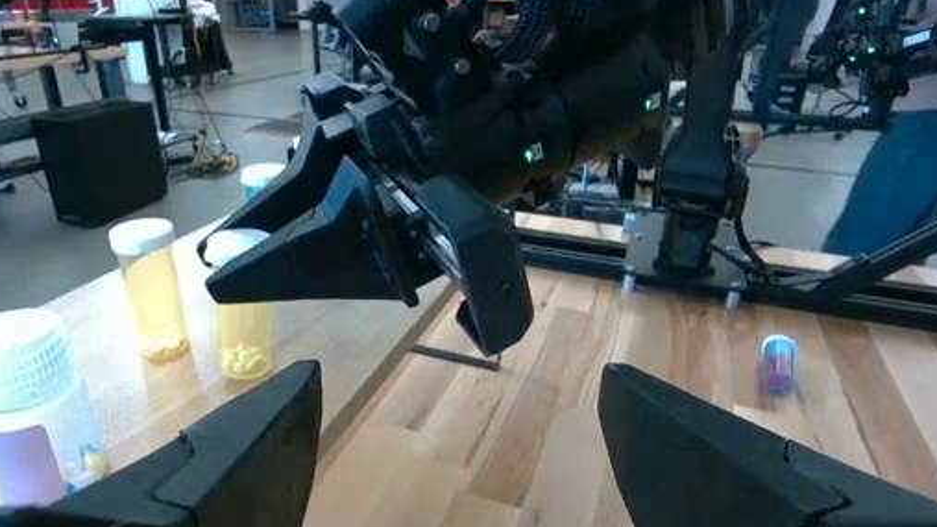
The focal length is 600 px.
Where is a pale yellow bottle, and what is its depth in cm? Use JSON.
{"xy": [141, 237], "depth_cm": 26.1}
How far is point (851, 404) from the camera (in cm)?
48.5
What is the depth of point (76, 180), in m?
2.993
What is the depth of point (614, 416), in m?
0.101
